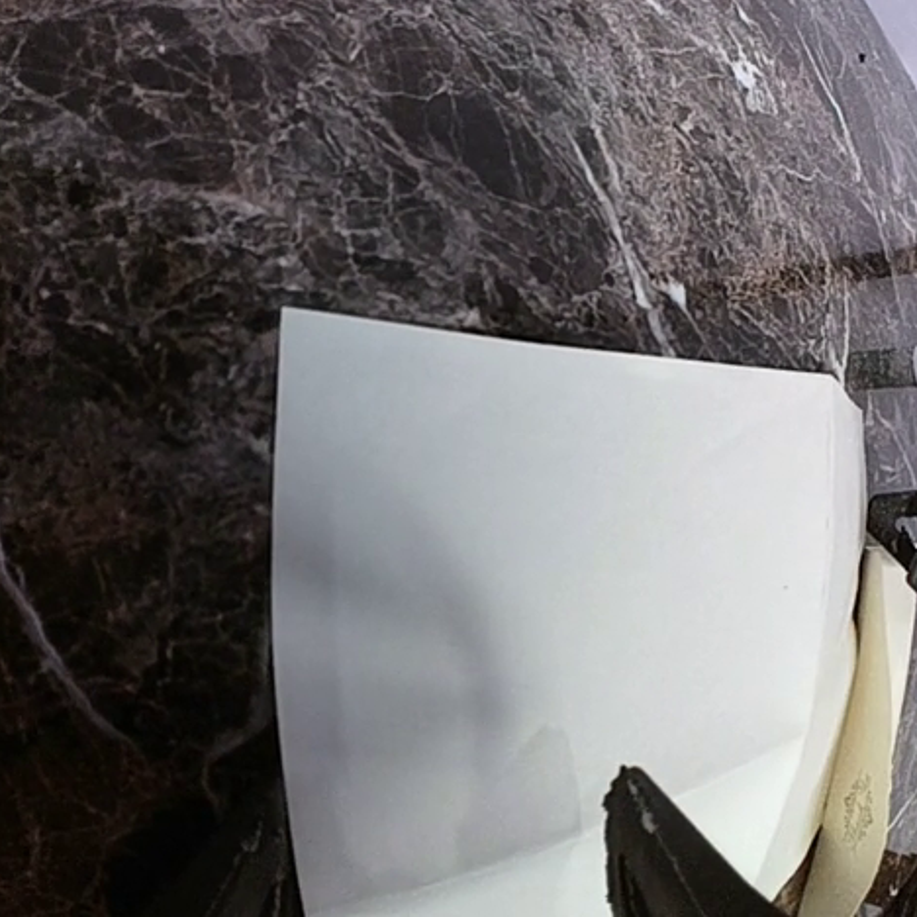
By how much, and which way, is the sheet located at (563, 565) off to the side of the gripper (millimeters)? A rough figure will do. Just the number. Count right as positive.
22
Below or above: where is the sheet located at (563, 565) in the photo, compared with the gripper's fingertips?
above
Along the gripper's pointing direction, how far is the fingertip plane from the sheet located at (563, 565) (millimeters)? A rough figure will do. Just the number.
46
